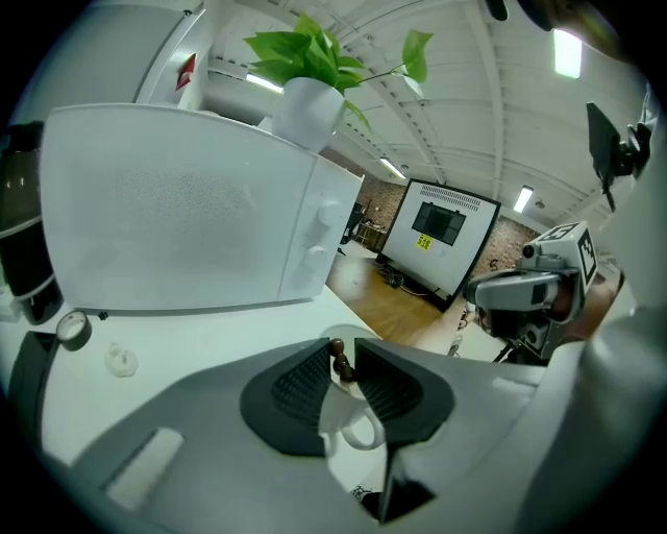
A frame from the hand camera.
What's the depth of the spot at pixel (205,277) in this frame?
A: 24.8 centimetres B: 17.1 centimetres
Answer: B
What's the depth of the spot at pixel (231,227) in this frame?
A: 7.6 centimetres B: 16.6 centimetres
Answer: B
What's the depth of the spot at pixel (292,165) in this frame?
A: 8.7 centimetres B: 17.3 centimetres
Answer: B
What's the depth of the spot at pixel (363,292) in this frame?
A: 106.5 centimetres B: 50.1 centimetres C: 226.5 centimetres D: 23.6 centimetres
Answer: B
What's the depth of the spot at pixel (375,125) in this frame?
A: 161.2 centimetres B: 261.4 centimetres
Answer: B
